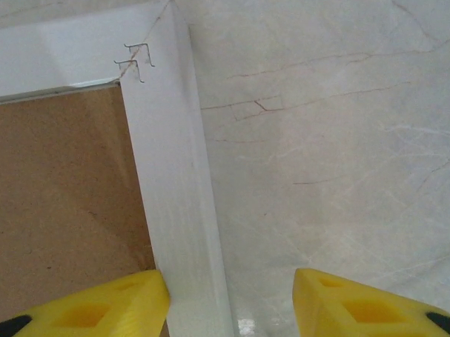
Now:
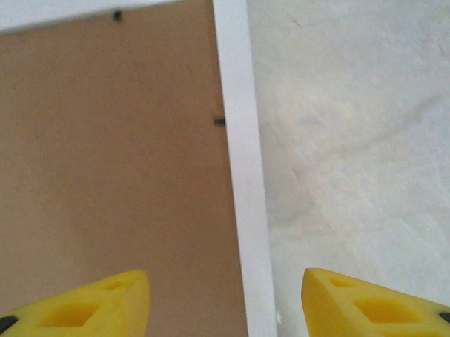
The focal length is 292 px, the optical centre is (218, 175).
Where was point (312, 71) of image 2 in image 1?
[288, 186]
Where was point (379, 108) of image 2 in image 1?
[396, 242]
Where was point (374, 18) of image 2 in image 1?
[389, 100]
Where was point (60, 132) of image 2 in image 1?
out of view
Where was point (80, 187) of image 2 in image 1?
out of view
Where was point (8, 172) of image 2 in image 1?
out of view
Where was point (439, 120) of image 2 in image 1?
out of view
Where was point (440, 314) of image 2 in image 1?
on the gripper
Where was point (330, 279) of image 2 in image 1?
on the gripper
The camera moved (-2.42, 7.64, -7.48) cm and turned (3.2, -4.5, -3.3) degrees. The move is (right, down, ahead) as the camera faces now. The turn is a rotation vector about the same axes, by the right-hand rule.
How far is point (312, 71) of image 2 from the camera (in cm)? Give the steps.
Same point in image 1: (288, 186)
Lens distortion: small
Corrected for the turn = (288, 186) rotated by (-3.2, 4.5, 3.3) degrees = (312, 208)
Shift in y = 208 - 71 = 137 px
Pixels from centre = 208 - 175 = 33 px
Depth = (focal length * move down - pixels from centre * move ahead) / shift = (292 * 7.64 - 33 * (-7.48)) / 137 = (2230.88 - (-246.84)) / 137 = 2477.72 / 137 = 18.1 cm
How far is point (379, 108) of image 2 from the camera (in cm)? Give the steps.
Same point in image 1: (396, 242)
Lens distortion: small
Corrected for the turn = (396, 242) rotated by (-3.2, 4.5, 3.3) degrees = (427, 275)
Shift in y = 275 - 108 = 167 px
Pixels from centre = 275 - 175 = 100 px
Depth = (focal length * move down - pixels from centre * move ahead) / shift = (292 * 7.64 - 100 * (-7.48)) / 167 = (2230.88 - (-748)) / 167 = 2978.88 / 167 = 17.8 cm
